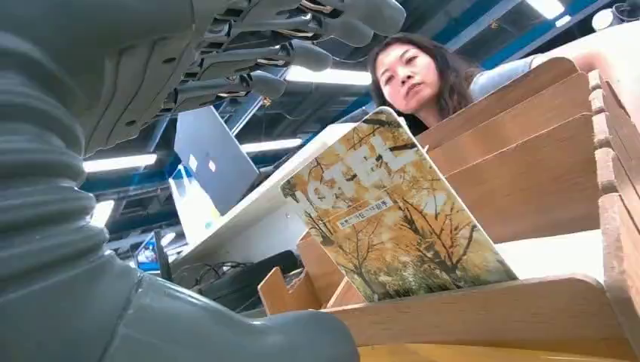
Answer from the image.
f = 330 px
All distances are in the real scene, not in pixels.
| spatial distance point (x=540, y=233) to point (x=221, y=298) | 79 cm |
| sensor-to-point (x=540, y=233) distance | 14 cm |
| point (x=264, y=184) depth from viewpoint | 63 cm |
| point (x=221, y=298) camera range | 80 cm |
